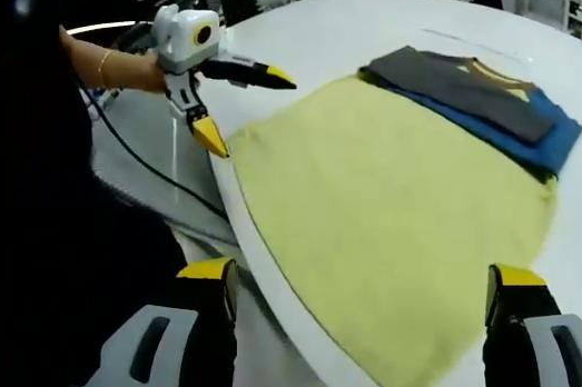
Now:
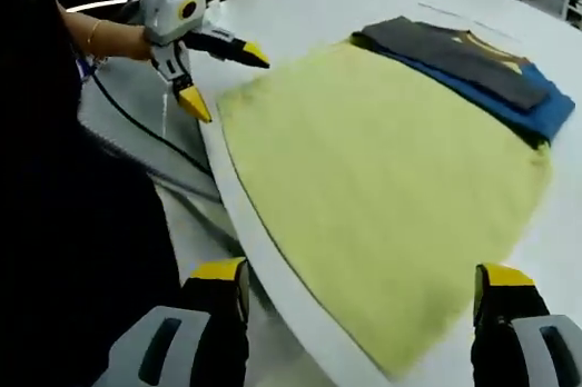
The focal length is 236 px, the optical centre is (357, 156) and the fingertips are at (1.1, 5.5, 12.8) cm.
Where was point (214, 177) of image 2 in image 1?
[228, 217]
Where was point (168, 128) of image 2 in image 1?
[180, 170]
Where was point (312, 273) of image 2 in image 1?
[327, 313]
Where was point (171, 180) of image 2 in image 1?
[189, 227]
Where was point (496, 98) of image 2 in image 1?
[504, 132]
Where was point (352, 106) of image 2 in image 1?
[361, 148]
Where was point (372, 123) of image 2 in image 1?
[382, 167]
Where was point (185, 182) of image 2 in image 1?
[203, 229]
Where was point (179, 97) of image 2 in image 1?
[193, 129]
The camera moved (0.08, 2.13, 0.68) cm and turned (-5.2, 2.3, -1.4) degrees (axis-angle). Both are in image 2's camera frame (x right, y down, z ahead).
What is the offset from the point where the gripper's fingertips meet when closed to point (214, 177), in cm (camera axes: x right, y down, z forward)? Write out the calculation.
Same point in image 1: (228, 217)
Lens distortion: too large to triangulate
Depth ≈ 20.8 cm
Right of the camera ≈ -14.6 cm
Down from the camera ≈ 2.1 cm
From the fingertips = (right, down, depth) − fingertips = (-14.6, 2.1, 20.8) − (1.1, 5.5, 12.8) = (-15.7, -3.4, 8.0) cm
Is that point where the fingertips would close? no
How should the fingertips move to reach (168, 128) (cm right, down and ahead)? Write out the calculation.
Same point in image 1: (180, 170)
Lens distortion: too large to triangulate
Depth ≈ 21.5 cm
Right of the camera ≈ -22.7 cm
Down from the camera ≈ -3.4 cm
From the fingertips = (right, down, depth) − fingertips = (-22.7, -3.4, 21.5) − (1.1, 5.5, 12.8) = (-23.8, -8.9, 8.7) cm
Is that point where the fingertips would close? no
